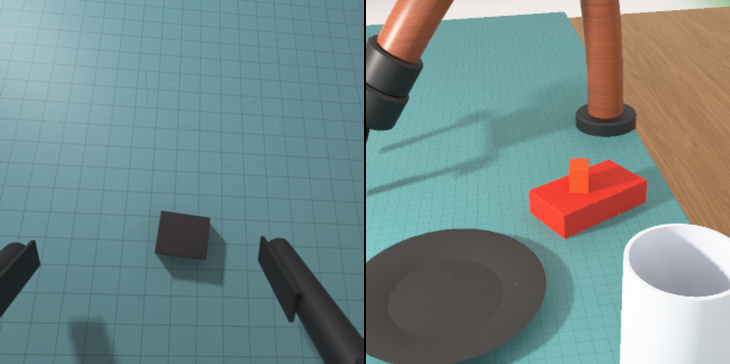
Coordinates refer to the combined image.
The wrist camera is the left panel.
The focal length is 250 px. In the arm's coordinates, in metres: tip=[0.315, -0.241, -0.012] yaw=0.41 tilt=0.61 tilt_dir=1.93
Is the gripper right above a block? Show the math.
Block: at (183, 235)
Spot straight below the gripper: (152, 250)
Offset right in the image ≈ 0.016 m
Offset up in the image ≈ 0.006 m
Image right, in the arm's axes = (cos(yaw), sin(yaw)) = (cos(0.41), sin(0.41)) = (0.917, 0.399)
Image up, in the arm's axes = (-sin(yaw), cos(yaw)) = (-0.399, 0.917)
Move = offset right · image right + offset up · image up = 0.016 · (0.917, 0.399) + 0.006 · (-0.399, 0.917) = (0.012, 0.012) m
Target = tip + move = (0.315, -0.241) + (0.012, 0.012) = (0.327, -0.229) m
Length of the move = √(0.012² + 0.012²) = 0.017 m
Lined up (within 0.02 m)? 0.017 < 0.02, so yes
